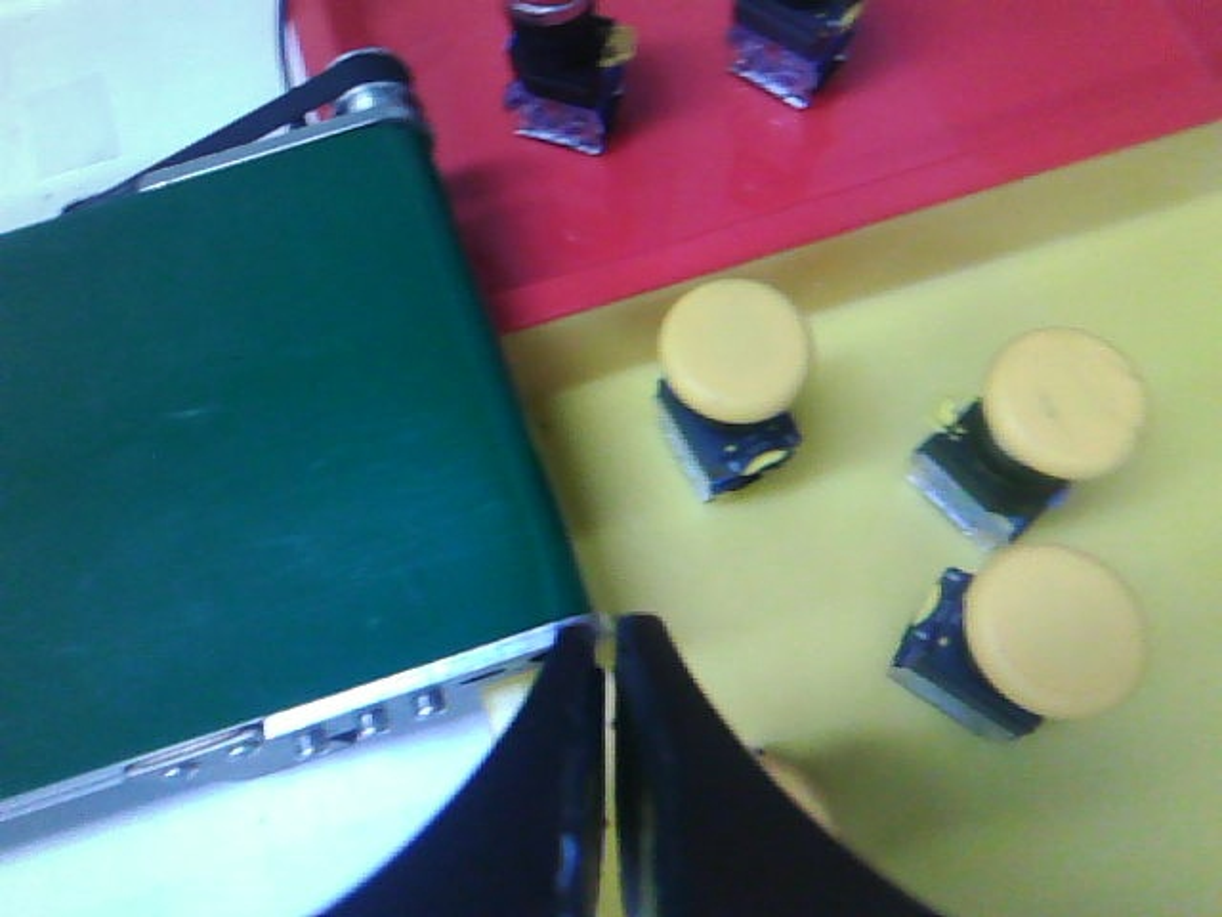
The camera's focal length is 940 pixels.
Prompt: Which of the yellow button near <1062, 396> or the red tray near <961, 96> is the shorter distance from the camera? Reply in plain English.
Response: The yellow button.

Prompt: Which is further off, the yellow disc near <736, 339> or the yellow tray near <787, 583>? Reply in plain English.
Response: It's the yellow tray.

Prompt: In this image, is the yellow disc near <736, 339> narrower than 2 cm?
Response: No

